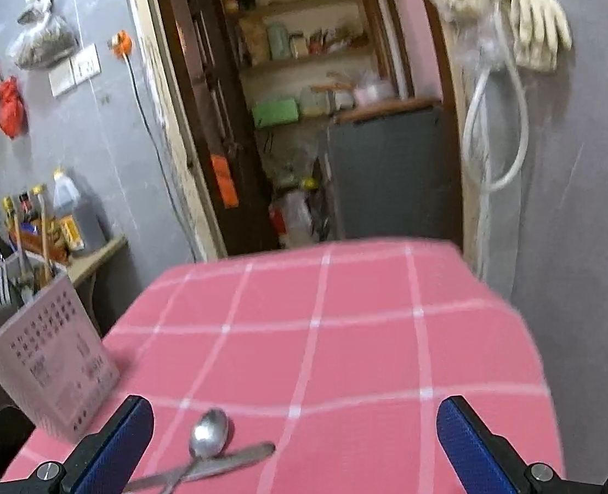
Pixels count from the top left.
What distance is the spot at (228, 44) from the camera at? 145.5 centimeters
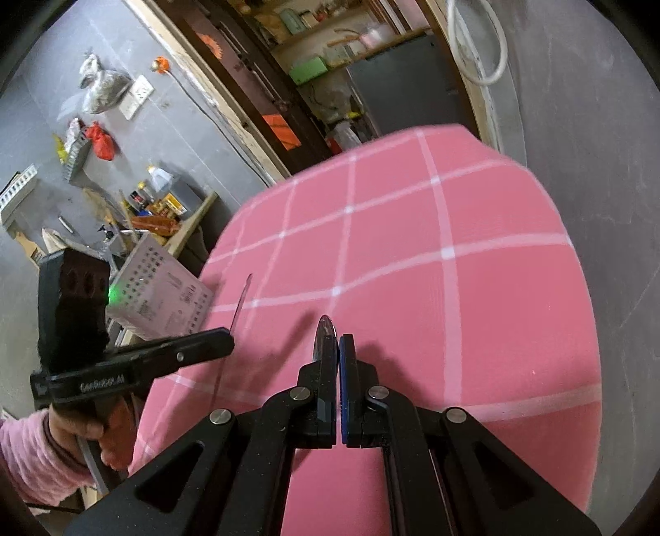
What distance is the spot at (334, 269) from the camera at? 23.7 centimeters
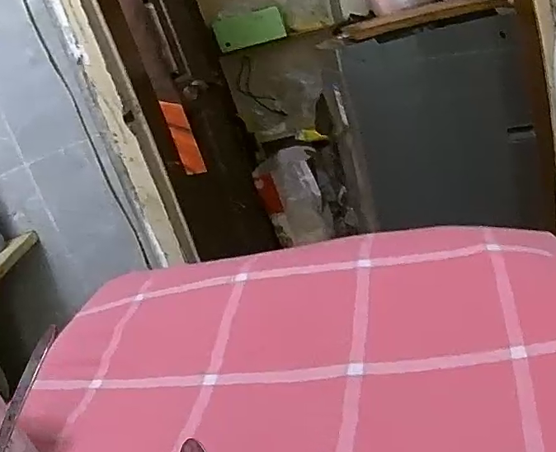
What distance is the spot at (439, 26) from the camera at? 103.0 centimeters
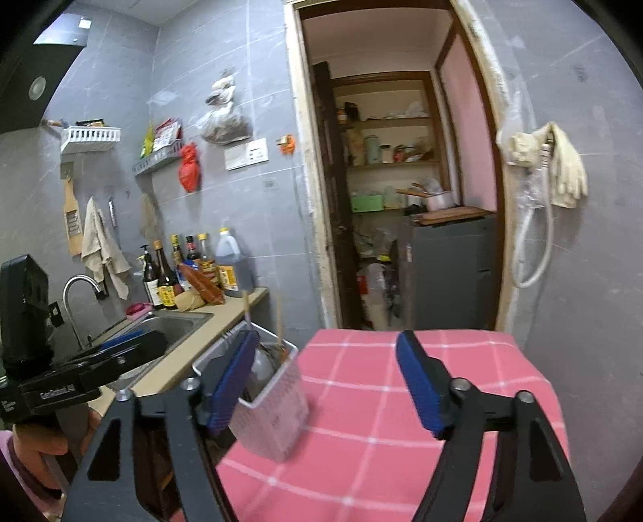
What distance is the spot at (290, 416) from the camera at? 29.0 centimeters
